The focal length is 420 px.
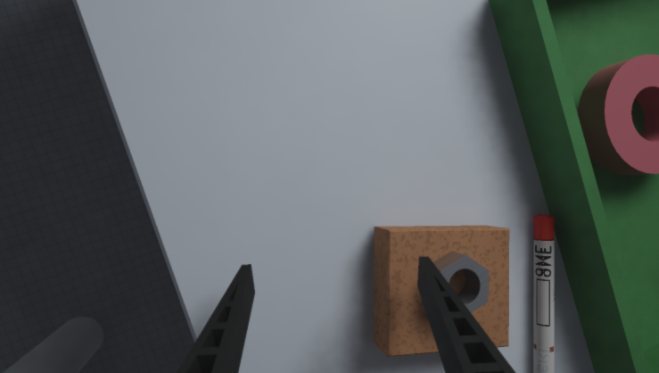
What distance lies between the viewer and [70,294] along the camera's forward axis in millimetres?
920

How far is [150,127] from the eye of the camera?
20.1cm

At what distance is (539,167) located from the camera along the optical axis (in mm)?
246

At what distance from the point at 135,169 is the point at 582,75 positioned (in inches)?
10.13

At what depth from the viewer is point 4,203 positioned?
0.894 m

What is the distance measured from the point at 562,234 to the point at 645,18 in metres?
0.149

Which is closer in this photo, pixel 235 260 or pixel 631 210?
pixel 235 260

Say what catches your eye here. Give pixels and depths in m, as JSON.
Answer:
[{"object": "pen", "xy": [544, 308], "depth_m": 0.237}, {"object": "tray", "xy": [633, 204], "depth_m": 0.260}, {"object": "nut", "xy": [473, 277], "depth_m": 0.205}, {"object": "box", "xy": [402, 294], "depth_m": 0.205}]

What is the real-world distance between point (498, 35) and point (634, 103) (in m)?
0.101

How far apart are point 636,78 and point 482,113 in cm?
8.9

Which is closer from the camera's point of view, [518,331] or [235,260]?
[235,260]

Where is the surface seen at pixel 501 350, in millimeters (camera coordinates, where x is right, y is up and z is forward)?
(100, -95, 242)

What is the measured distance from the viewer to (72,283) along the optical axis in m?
0.921

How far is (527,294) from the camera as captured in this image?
24.6cm

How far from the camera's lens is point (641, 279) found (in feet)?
0.857

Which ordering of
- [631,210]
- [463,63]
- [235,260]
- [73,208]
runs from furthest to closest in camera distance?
[73,208] → [631,210] → [463,63] → [235,260]

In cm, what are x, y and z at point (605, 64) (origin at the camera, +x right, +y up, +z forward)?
(17.0, 7.5, 25.7)

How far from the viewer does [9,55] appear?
2.950 ft
